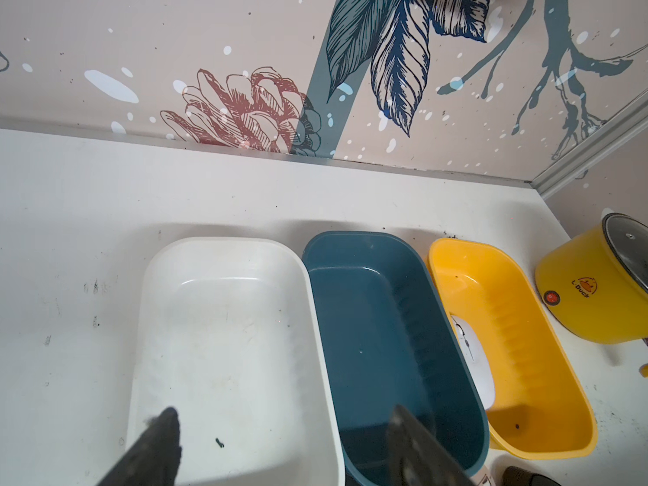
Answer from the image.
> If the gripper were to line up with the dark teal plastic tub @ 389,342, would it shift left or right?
The dark teal plastic tub @ 389,342? right.
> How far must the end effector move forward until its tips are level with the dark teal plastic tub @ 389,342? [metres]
Estimated 0.222m.
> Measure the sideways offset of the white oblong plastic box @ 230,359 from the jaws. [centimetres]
I'd say 5.5cm left.
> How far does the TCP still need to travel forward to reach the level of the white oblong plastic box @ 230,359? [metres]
Something like 0.169m.
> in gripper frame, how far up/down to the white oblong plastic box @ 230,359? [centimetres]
It's 14.8cm down in the gripper's frame.
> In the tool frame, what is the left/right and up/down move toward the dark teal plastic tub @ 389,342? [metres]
It's 0.138m right and 0.176m down.
